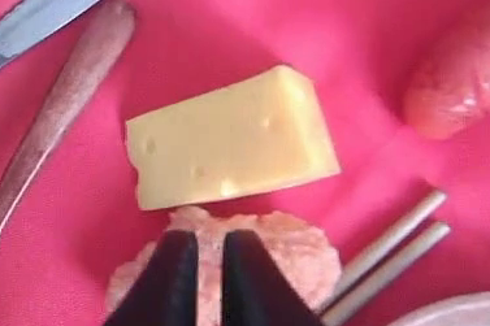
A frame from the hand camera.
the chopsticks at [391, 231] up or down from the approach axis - down
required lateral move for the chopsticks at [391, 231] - right
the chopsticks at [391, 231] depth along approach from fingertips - 9 cm
